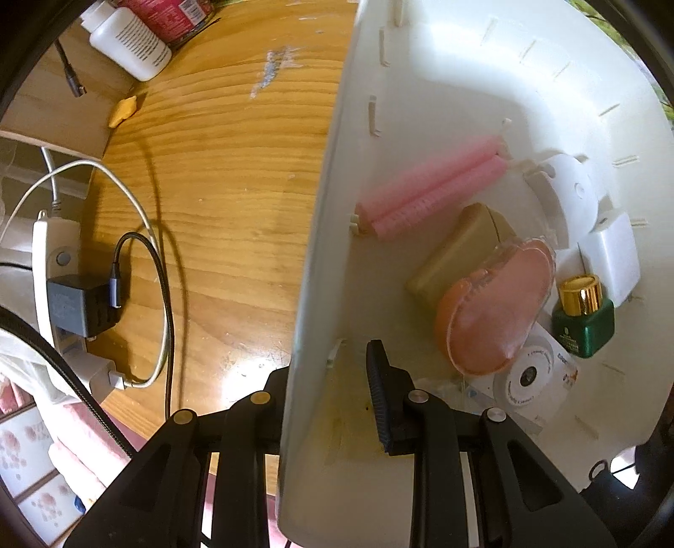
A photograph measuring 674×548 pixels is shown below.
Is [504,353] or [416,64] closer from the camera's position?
[504,353]

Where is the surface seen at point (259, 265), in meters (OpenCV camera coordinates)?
(-0.082, -0.018, 0.267)

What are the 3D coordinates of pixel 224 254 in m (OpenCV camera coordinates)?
(-0.125, -0.031, 0.269)

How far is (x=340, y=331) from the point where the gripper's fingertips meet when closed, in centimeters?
12.0

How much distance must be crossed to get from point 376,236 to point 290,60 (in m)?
0.269

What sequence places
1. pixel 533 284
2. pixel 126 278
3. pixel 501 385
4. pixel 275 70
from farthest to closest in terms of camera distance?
pixel 126 278
pixel 275 70
pixel 501 385
pixel 533 284

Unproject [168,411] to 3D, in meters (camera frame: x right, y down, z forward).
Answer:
(-0.236, 0.182, 0.274)

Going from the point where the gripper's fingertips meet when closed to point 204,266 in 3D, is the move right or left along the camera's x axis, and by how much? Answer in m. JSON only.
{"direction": "left", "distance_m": 0.152}

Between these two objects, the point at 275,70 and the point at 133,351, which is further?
the point at 133,351

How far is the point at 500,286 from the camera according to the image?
173 mm

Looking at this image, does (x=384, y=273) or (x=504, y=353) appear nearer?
(x=504, y=353)

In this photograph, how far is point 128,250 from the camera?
280 mm

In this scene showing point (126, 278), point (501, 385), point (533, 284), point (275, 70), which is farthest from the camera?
point (126, 278)

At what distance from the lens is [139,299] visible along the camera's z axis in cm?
28.4

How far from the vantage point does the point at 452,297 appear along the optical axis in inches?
7.38

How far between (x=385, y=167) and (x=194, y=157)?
23.3cm

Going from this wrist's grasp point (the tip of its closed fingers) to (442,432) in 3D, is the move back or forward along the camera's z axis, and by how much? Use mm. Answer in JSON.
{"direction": "back", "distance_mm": 72}

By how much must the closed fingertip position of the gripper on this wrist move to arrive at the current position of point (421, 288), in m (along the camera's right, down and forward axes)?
(0.071, -0.029, 0.077)

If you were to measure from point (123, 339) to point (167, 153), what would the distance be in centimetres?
28.2

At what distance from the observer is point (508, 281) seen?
172mm

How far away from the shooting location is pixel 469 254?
199 millimetres

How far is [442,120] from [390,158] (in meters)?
0.084

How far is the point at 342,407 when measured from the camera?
236mm

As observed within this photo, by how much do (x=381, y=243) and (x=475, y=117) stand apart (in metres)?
0.196

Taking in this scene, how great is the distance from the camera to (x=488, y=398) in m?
0.216

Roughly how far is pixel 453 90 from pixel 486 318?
263 mm

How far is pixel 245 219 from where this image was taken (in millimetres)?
265
